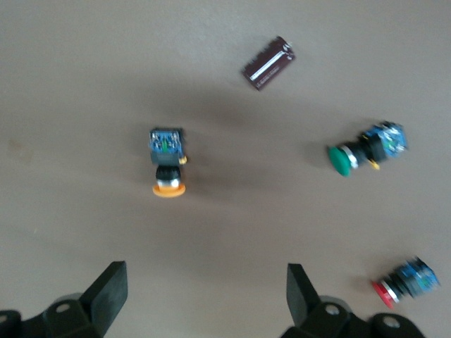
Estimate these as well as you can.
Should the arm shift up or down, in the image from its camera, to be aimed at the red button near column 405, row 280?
Down.
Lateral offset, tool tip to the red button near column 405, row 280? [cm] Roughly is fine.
Right by 26 centimetres.
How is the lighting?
Soft and somewhat dim, with faint shadows.
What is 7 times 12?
84
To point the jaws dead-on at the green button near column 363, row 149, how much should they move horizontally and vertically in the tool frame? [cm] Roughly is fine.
Right by 17 centimetres, up by 7 centimetres.
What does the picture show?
Three small electronic parts with green, orange and red ends and a dark cylindrical component lie on a plain greyish surface, with black gripper fingers at the bottom edge.
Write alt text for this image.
Small electronic components scattered on a plain surface in front of a black robot gripper.
